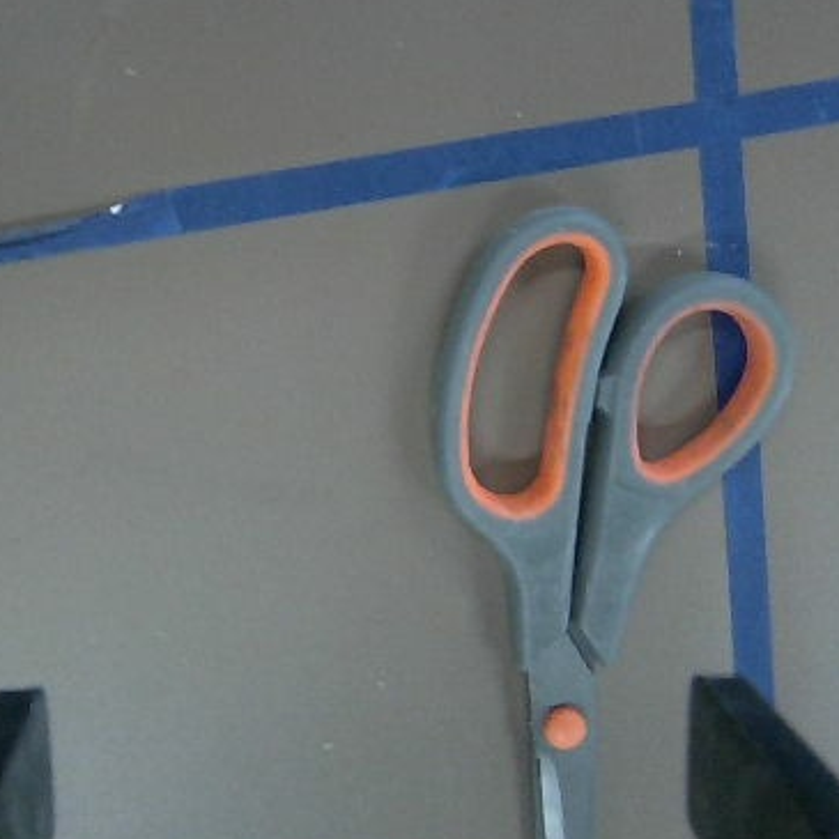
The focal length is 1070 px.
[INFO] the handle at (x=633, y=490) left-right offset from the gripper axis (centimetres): right by 6.5
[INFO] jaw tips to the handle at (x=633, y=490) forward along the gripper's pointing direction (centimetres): 7.8
